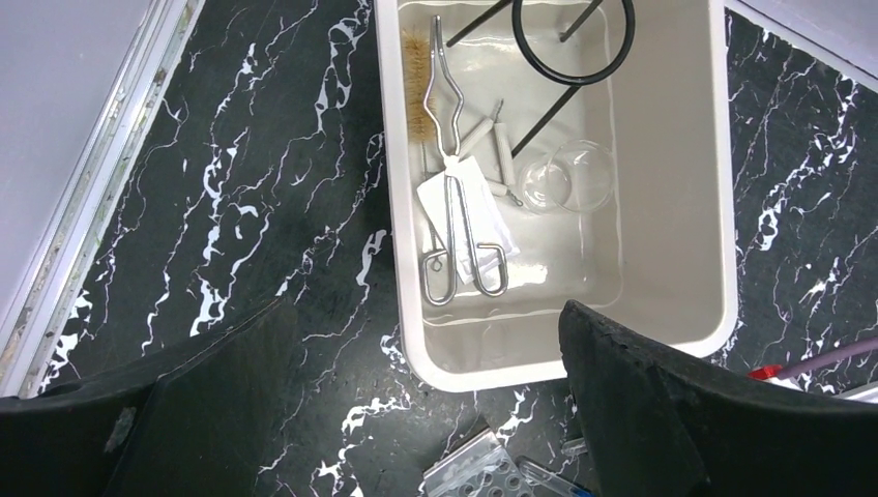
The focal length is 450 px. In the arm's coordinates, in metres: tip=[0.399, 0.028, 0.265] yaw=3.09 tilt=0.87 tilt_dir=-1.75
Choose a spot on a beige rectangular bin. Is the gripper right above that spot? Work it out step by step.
Beige rectangular bin: pixel (722, 207)
Going straight down, the gripper lands at: (397, 281)
Gap right in the picture ≈ 0.203 m
Gap up in the picture ≈ 0.046 m
Picture right, in the arm's axes = (cos(yaw), sin(yaw)) = (cos(3.09), sin(3.09)) = (-0.999, 0.052)
Picture up, in the arm's axes = (-sin(yaw), cos(yaw)) = (-0.052, -0.999)
Move = gap right · picture right + gap up · picture up = 0.203 · (-0.999, 0.052) + 0.046 · (-0.052, -0.999) = (-0.205, -0.035) m
Goal = tip + move = (0.399, 0.028) + (-0.205, -0.035) = (0.194, -0.007) m
Distance to move = √((-0.205)² + (-0.035)²) = 0.208 m
Lined up (within 0.02 m)? 0.208 ≥ 0.02, so no
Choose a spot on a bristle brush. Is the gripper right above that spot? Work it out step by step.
Bristle brush: pixel (419, 93)
Going straight down, the gripper lands at: (397, 281)
Gap right in the picture ≈ 0.028 m
Gap up in the picture ≈ 0.148 m
Picture right, in the arm's axes = (cos(yaw), sin(yaw)) = (cos(3.09), sin(3.09)) = (-0.999, 0.052)
Picture up, in the arm's axes = (-sin(yaw), cos(yaw)) = (-0.052, -0.999)
Move = gap right · picture right + gap up · picture up = 0.028 · (-0.999, 0.052) + 0.148 · (-0.052, -0.999) = (-0.036, -0.146) m
Goal = tip + move = (0.399, 0.028) + (-0.036, -0.146) = (0.363, -0.118) m
Distance to move = √((-0.036)² + (-0.146)²) = 0.150 m
Lined up (within 0.02 m)? 0.150 ≥ 0.02, so no
